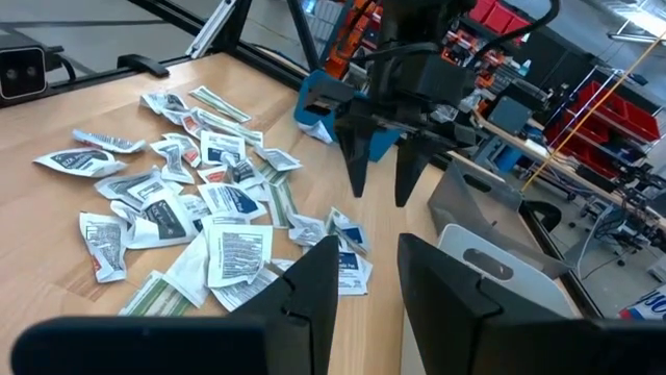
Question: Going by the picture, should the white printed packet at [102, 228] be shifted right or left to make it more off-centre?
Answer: left

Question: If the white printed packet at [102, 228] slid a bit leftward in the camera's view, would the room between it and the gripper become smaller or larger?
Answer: larger

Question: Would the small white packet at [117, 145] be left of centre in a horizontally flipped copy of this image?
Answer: no

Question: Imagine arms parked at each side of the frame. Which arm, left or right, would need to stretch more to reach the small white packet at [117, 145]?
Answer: right

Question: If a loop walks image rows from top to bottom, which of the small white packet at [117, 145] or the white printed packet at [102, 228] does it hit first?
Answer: the small white packet

